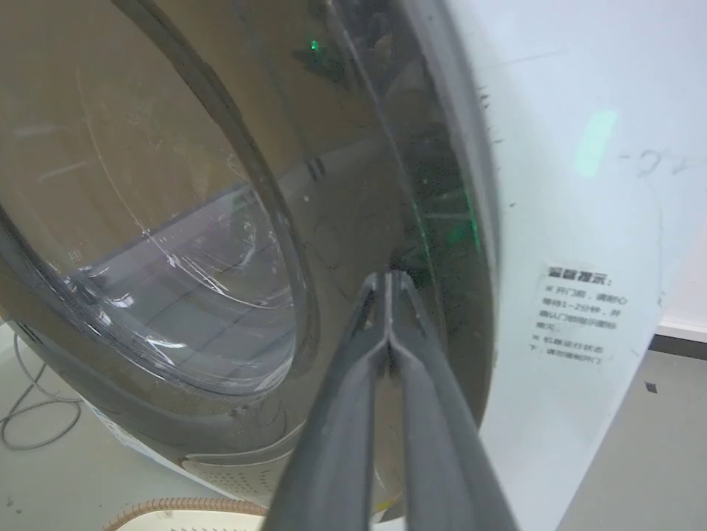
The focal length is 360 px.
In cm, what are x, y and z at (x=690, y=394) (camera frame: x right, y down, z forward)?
(61.5, 23.6, 59.8)

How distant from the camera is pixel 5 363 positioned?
2.744 feet

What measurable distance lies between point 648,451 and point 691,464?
0.061 meters

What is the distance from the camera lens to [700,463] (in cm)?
50.0

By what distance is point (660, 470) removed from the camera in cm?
50.2

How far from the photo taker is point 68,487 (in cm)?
58.4

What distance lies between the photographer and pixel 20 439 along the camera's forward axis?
667 mm

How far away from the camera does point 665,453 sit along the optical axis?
1.711 ft

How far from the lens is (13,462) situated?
629 millimetres

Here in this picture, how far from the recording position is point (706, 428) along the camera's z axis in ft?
1.782

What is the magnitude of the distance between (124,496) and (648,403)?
0.884 meters

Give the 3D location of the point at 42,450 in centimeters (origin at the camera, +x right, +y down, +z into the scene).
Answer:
(-54.2, 32.2, 64.4)

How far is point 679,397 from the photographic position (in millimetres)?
595

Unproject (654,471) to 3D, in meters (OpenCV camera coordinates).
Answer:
(0.459, 0.316, 0.503)
